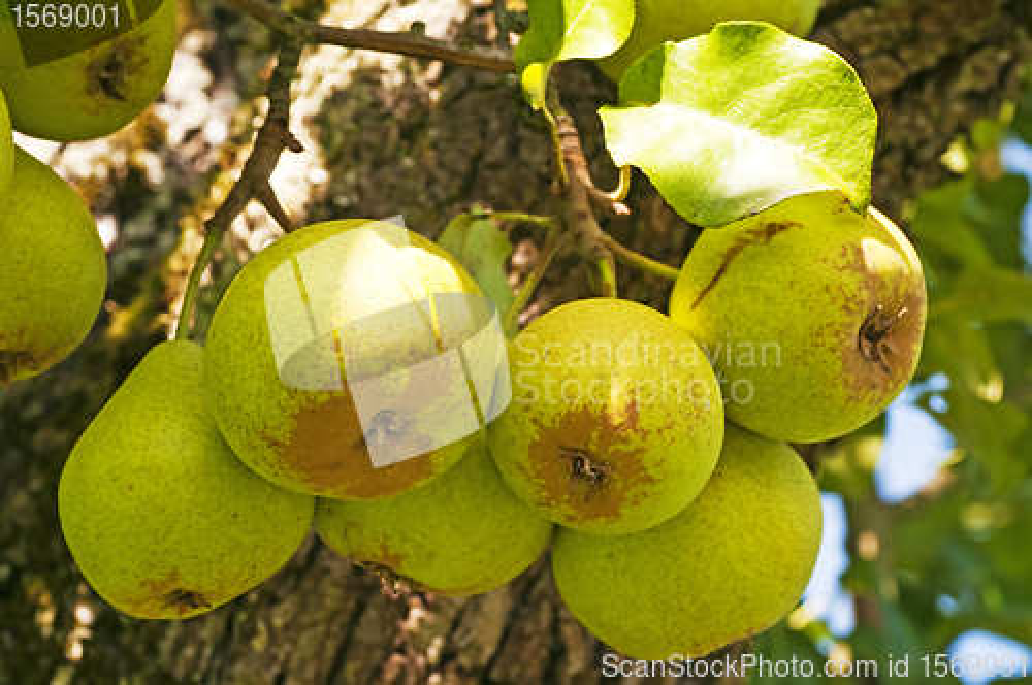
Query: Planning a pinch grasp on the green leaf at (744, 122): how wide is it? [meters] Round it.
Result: around 0.05 m
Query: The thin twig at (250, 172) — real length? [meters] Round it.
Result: around 0.08 m
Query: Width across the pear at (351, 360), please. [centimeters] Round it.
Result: around 7 cm
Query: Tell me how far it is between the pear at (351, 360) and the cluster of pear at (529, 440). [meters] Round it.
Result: around 0.05 m
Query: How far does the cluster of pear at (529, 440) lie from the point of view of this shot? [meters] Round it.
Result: around 0.31 m
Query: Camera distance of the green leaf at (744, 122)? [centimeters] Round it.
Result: around 32 cm
